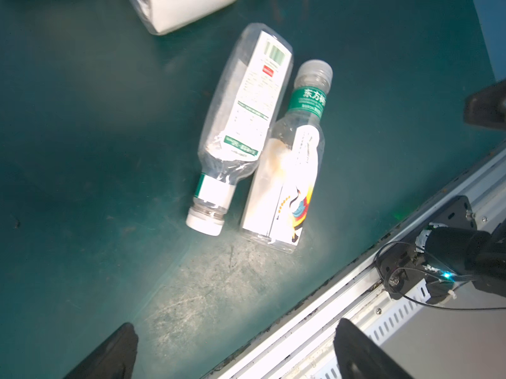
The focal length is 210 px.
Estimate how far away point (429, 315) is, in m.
0.36
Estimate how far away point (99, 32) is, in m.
0.22
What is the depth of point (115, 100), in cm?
23.1
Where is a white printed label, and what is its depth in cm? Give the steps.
Pixel: (286, 172)
Opposite edges: (269, 237), (299, 126)
Size in pixels = √((299 − 269)² + (237 − 126)²) = 115 px
Actual size ≈ 11.3 cm
Distance = focal length × actual size / size in pixels = 210 × 11.3 / 115 = 20.6 cm
